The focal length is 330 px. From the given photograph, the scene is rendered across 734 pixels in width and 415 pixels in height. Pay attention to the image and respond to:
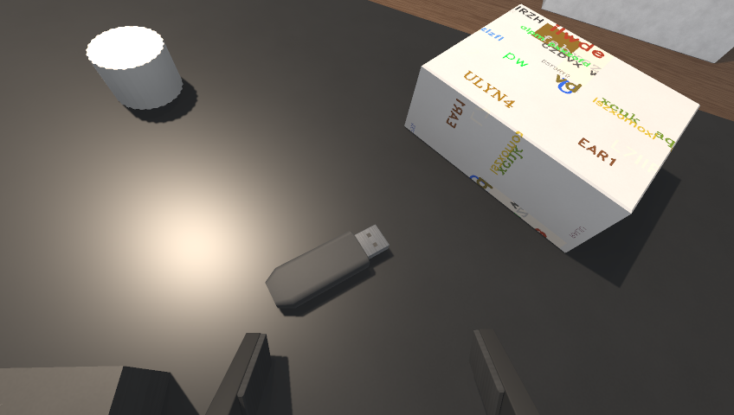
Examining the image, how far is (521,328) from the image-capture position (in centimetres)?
14.1

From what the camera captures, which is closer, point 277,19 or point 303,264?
point 303,264

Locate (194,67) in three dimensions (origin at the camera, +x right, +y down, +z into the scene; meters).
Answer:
(-0.105, -0.085, 0.199)

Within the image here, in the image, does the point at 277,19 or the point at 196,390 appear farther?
the point at 277,19

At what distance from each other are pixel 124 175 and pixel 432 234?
0.497ft

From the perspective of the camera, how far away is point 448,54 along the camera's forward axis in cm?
16.2

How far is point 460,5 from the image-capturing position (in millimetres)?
1695

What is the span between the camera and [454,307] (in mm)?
143

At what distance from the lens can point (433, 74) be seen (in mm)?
155

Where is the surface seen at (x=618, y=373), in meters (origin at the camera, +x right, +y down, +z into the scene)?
(0.104, 0.069, 0.136)

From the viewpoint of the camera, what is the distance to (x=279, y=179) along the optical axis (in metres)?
0.166

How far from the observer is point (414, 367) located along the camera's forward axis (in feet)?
0.423

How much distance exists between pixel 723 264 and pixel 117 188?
0.302m

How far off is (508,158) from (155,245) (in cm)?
16.3

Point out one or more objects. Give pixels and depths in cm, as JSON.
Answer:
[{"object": "box", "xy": [548, 124], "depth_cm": 14.5}, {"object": "cap", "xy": [136, 67], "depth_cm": 15.9}, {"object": "plug", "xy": [324, 267], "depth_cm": 13.6}]

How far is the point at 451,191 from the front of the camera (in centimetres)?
17.3

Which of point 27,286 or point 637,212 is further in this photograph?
point 637,212
